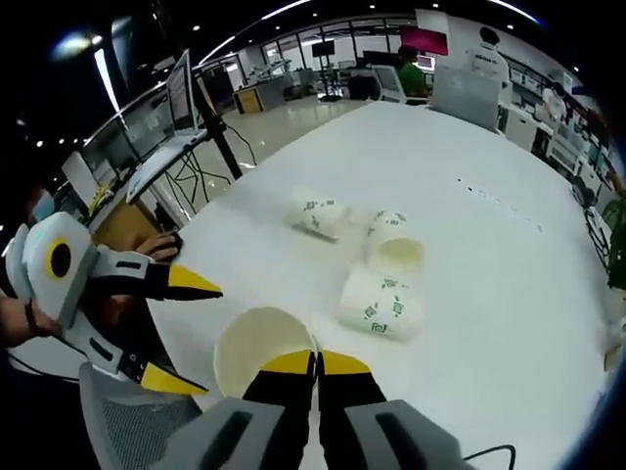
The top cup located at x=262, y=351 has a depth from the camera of 127 millimetres.
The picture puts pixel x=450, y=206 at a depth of 315 millimetres.
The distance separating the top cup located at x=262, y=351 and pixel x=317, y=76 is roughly 5573 millimetres.
